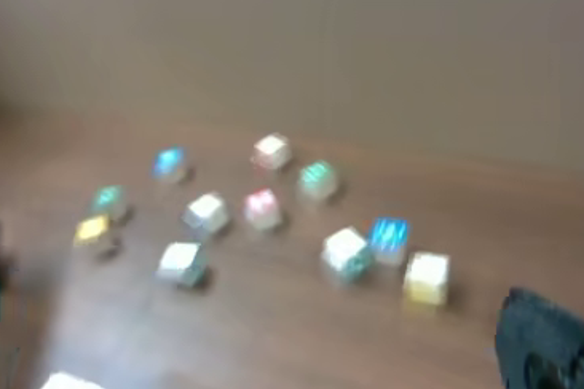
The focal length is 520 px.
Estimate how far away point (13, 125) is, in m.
0.97
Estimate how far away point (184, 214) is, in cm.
63.6
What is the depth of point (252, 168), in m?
0.69
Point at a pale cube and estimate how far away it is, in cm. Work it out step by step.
Position in the image: (425, 282)
Edges: (424, 303), (427, 254)
Apparent size = sqrt((427 - 424)^2 + (303 - 254)^2) = 49 px
Physical size ≈ 4.3 cm
Distance = focal length * physical size / apparent size = 520 * 4.3 / 49 = 45.6 cm
